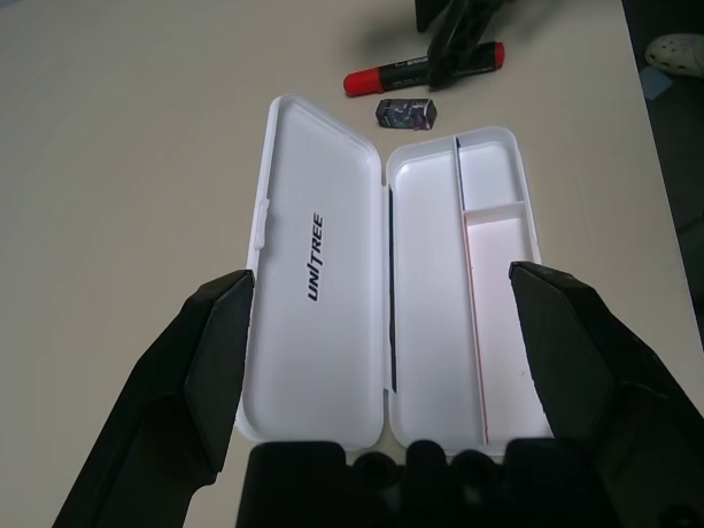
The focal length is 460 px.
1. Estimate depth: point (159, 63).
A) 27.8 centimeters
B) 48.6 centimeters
B
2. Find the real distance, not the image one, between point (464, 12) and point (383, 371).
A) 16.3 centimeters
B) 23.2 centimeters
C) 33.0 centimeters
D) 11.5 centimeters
B
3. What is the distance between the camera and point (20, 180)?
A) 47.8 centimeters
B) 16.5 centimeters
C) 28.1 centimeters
A
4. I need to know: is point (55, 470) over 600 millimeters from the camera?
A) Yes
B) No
B
